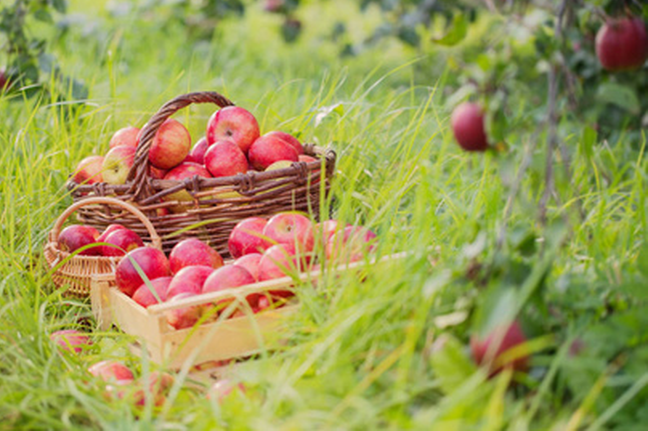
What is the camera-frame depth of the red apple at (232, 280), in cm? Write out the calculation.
Edges: (202, 289), (255, 279)
Actual size across the view: about 7.5 cm
Size in pixels = sqrt((255 - 202)^2 + (289 - 279)^2) = 54 px
Focal length: about 1870 px
Depth = focal length * actual size / size in pixels = 1870 * 7.5 / 54 = 259.7 cm
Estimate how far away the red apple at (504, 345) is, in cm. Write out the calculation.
Edges: (471, 356), (525, 337)
Actual size across the view: about 7.2 cm
Size in pixels = sqrt((525 - 471)^2 + (356 - 337)^2) = 57 px
Depth = focal length * actual size / size in pixels = 1870 * 7.2 / 57 = 236.2 cm
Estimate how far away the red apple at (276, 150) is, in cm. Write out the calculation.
Edges: (248, 160), (296, 149)
Actual size across the view: about 7.6 cm
Size in pixels = sqrt((296 - 248)^2 + (160 - 149)^2) = 49 px
Depth = focal length * actual size / size in pixels = 1870 * 7.6 / 49 = 290.0 cm
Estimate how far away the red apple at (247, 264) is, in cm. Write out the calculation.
Edges: (233, 263), (260, 263)
Actual size across the view: about 3.8 cm
Size in pixels = 260 - 233 = 27 px
Depth = focal length * actual size / size in pixels = 1870 * 3.8 / 27 = 263.2 cm
